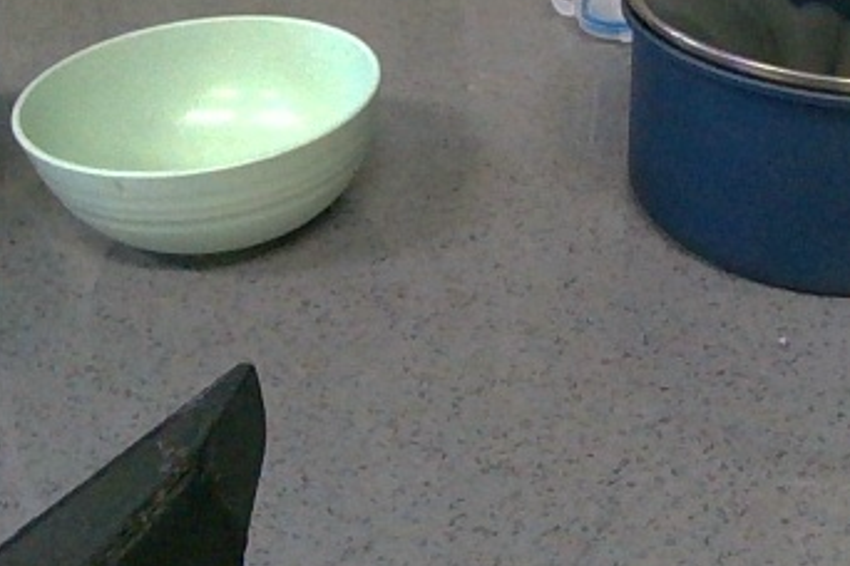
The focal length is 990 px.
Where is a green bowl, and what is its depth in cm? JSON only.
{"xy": [197, 135], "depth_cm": 43.3}
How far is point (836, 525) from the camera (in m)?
0.273
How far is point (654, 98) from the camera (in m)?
0.364
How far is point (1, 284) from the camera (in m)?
0.364
